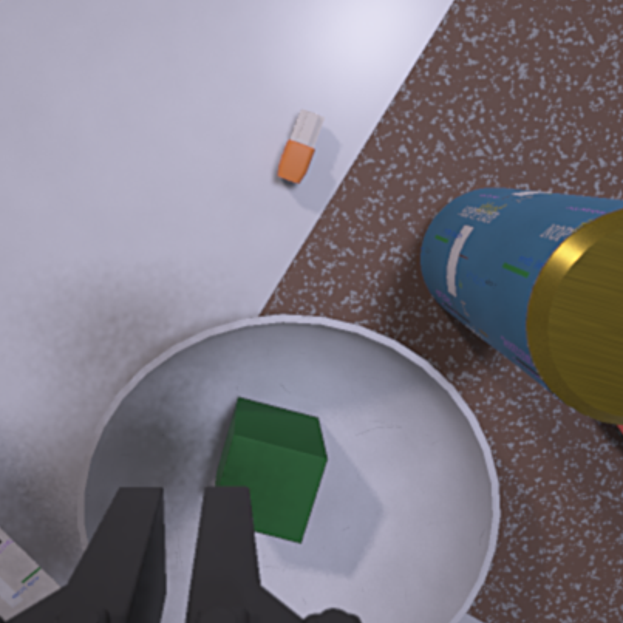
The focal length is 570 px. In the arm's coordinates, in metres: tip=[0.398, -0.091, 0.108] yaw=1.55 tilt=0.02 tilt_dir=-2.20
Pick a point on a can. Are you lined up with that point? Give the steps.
Can: pixel (595, 296)
Where the gripper would land: (227, 331)
Error right in the picture ≈ 0.109 m
Error up in the picture ≈ 0.035 m
Picture right, in the arm's axes = (cos(yaw), sin(yaw)) = (cos(1.55), sin(1.55)) = (0.021, 1.000)
Picture up, in the arm's axes = (-sin(yaw), cos(yaw)) = (-1.000, 0.021)
Move = error right · picture right + error up · picture up = 0.109 · (0.021, 1.000) + 0.035 · (-1.000, 0.021) = (-0.033, 0.110) m
New position = tip + move = (0.398, -0.091) + (-0.033, 0.110) = (0.365, 0.019) m
Length of the move = √((-0.033)² + 0.110²) = 0.115 m
Lined up (within 0.02 m)? 0.115 ≥ 0.02, so no
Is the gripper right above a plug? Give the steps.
Plug: pixel (300, 147)
Where the gripper would land: (227, 331)
Error right in the picture ≈ 0.033 m
Error up in the picture ≈ 0.080 m
Picture right, in the arm's axes = (cos(yaw), sin(yaw)) = (cos(1.55), sin(1.55)) = (0.021, 1.000)
Picture up, in the arm's axes = (-sin(yaw), cos(yaw)) = (-1.000, 0.021)
Move = error right · picture right + error up · picture up = 0.033 · (0.021, 1.000) + 0.080 · (-1.000, 0.021) = (-0.079, 0.035) m
New position = tip + move = (0.398, -0.091) + (-0.079, 0.035) = (0.319, -0.056) m
Length of the move = √((-0.079)² + 0.035²) = 0.086 m
Lined up (within 0.02 m)? 0.086 ≥ 0.02, so no
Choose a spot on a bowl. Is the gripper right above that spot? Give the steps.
Bowl: pixel (379, 481)
Where the gripper would land: (227, 331)
Error right in the picture ≈ 0.076 m
Error up in the picture ≈ -0.091 m
Picture right, in the arm's axes = (cos(yaw), sin(yaw)) = (cos(1.55), sin(1.55)) = (0.021, 1.000)
Picture up, in the arm's axes = (-sin(yaw), cos(yaw)) = (-1.000, 0.021)
Move = error right · picture right + error up · picture up = 0.076 · (0.021, 1.000) + (-0.091) · (-1.000, 0.021) = (0.093, 0.074) m
New position = tip + move = (0.398, -0.091) + (0.093, 0.074) = (0.491, -0.017) m
Length of the move = √(0.093² + 0.074²) = 0.119 m
Lined up (within 0.02 m)? 0.119 ≥ 0.02, so no
